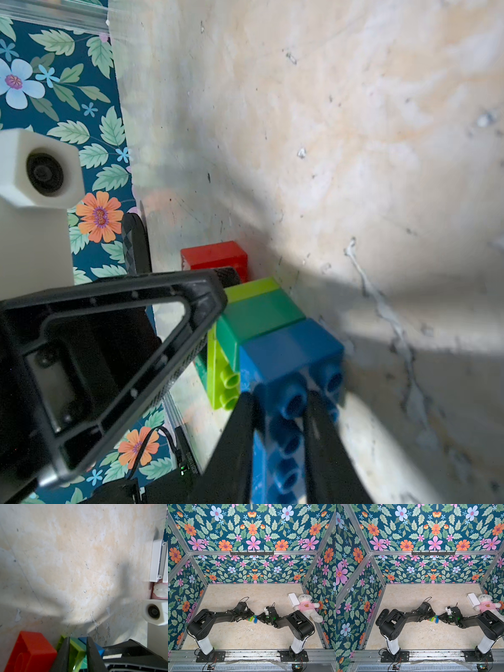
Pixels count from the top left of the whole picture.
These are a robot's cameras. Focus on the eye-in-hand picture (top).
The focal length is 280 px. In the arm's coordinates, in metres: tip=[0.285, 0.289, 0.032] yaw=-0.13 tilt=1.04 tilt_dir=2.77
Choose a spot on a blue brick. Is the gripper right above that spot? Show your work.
Blue brick: at (287, 353)
Where the gripper would land: (328, 379)
Error right in the picture ≈ -0.001 m
Error up in the picture ≈ 0.017 m
Picture right, in the arm's axes = (cos(yaw), sin(yaw)) = (cos(-0.13), sin(-0.13)) = (0.992, -0.130)
Picture up, in the arm's axes = (-sin(yaw), cos(yaw)) = (0.130, 0.992)
Move = error right * picture right + error up * picture up = -0.001 * (0.992, -0.130) + 0.017 * (0.130, 0.992) = (0.001, 0.017) m
Goal = tip + move = (0.285, 0.289) + (0.001, 0.017) = (0.286, 0.306) m
Length of the move = sqrt(0.001^2 + 0.017^2) = 0.017 m
Lined up (within 0.02 m)? 0.017 < 0.02, so yes
